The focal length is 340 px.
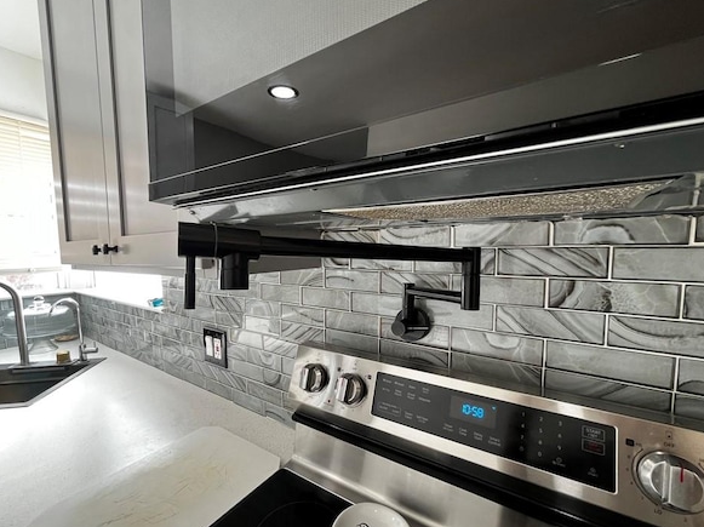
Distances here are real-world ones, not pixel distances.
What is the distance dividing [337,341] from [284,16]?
0.72 metres

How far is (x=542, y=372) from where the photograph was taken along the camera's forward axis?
63cm

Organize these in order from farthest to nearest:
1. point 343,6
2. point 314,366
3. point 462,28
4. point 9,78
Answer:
1. point 9,78
2. point 314,366
3. point 343,6
4. point 462,28

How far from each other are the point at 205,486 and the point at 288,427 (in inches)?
12.3

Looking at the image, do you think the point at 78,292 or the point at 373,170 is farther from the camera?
the point at 78,292

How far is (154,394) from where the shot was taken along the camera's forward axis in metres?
1.30

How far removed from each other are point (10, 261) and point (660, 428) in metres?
3.09

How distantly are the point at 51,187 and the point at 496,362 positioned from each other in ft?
9.73

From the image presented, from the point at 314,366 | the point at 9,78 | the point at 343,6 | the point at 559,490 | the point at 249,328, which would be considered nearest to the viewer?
the point at 343,6

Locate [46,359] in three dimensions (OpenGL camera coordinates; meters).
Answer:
(-1.64, -0.51, -1.75)

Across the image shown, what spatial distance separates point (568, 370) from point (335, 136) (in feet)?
1.91

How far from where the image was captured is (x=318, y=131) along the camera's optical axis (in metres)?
0.34

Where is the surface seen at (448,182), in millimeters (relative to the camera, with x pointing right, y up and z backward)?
(81, 67, -287)

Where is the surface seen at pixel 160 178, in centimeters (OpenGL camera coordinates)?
(-35, 15, -61)

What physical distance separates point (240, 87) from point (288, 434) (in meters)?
0.95

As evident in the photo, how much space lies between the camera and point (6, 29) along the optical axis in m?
1.80

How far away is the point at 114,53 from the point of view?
0.84 meters

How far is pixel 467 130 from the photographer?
25cm

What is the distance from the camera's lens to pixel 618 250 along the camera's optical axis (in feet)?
1.84

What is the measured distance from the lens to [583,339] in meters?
0.59

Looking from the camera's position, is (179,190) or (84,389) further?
(84,389)

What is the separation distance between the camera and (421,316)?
0.76 metres

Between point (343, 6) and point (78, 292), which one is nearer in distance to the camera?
point (343, 6)
